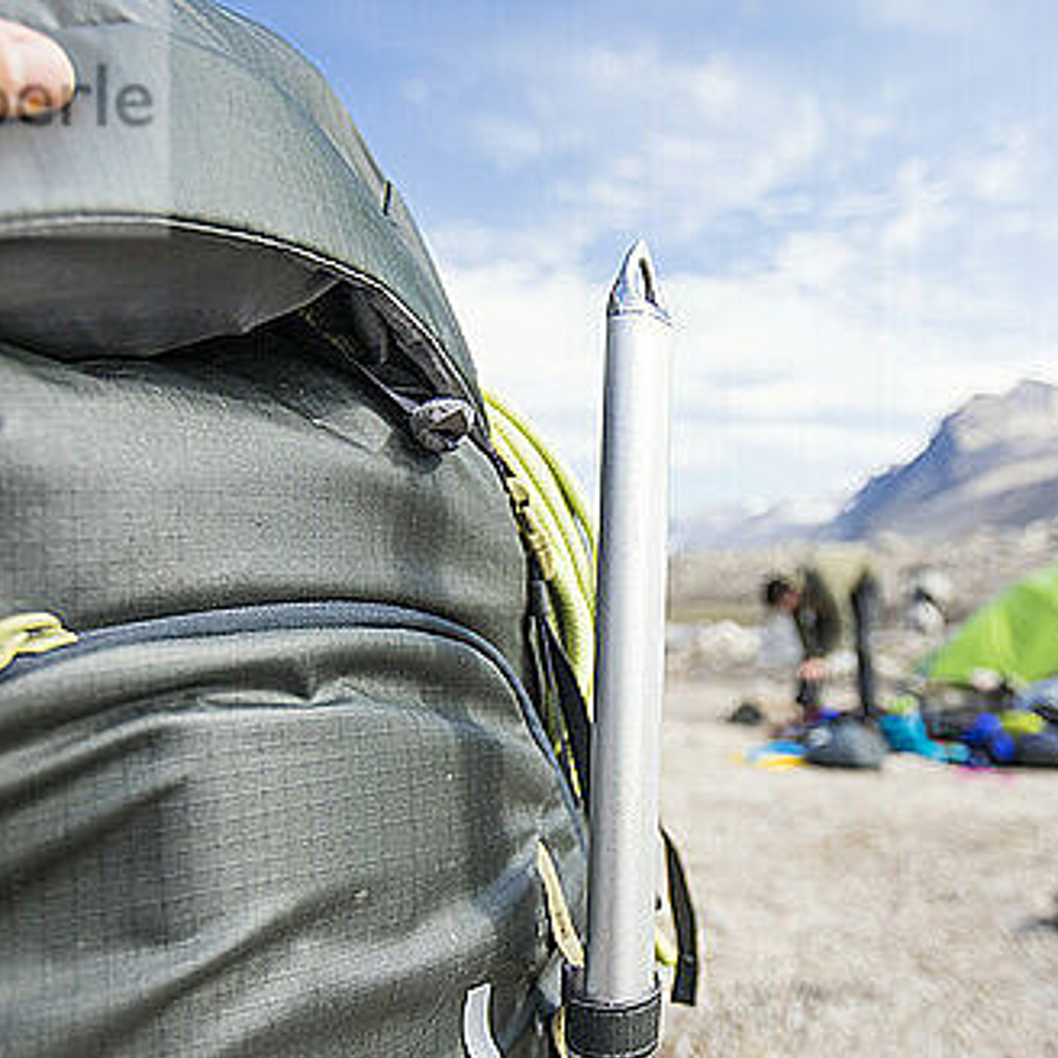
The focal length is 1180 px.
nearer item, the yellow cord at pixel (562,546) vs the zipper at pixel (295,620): The zipper
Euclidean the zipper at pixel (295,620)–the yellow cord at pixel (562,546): 0.134 m
